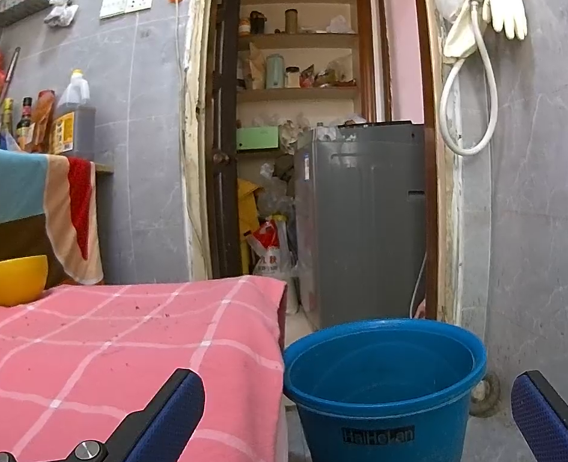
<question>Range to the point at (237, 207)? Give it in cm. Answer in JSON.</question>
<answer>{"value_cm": 179.3}</answer>
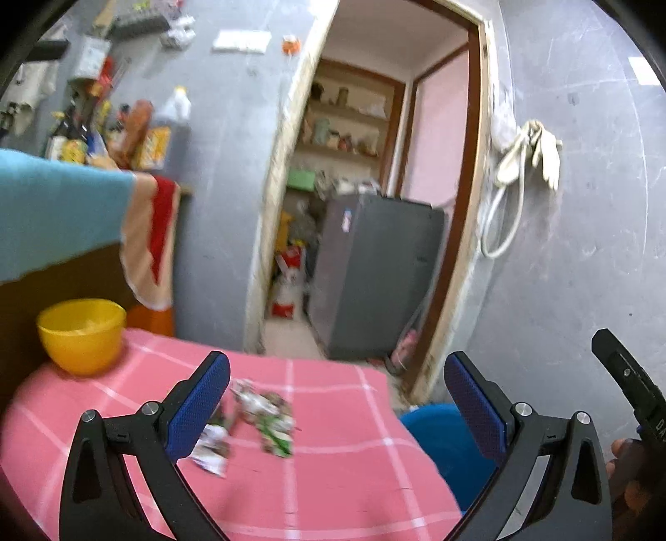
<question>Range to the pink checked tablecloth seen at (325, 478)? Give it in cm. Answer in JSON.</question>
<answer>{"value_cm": 18.3}</answer>
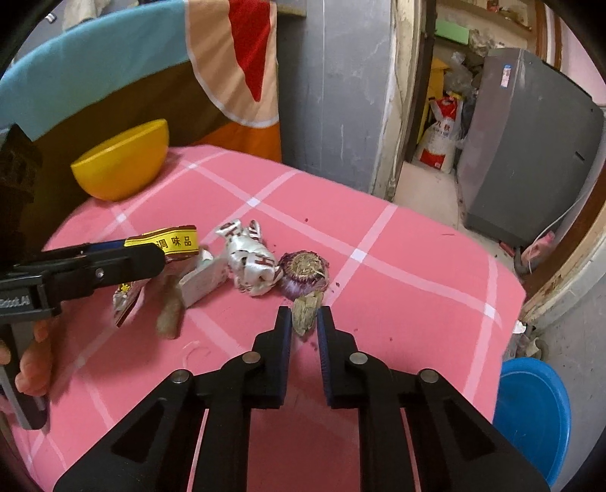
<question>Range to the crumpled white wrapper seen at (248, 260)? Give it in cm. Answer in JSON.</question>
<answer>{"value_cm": 12.6}</answer>
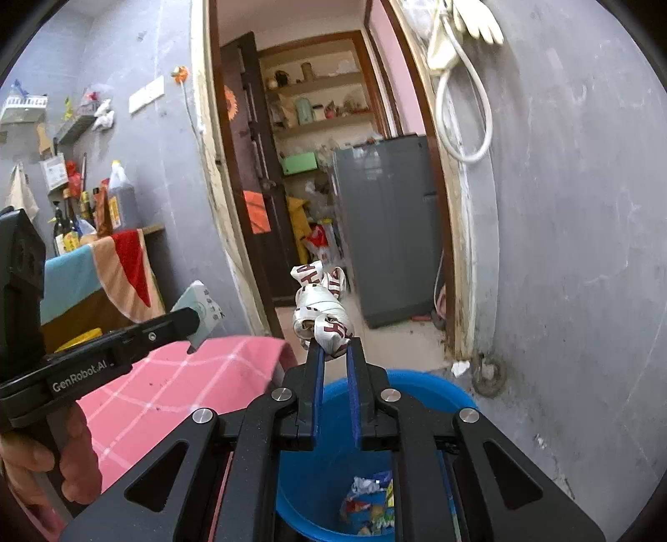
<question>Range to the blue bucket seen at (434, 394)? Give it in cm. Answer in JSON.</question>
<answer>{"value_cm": 30.6}</answer>
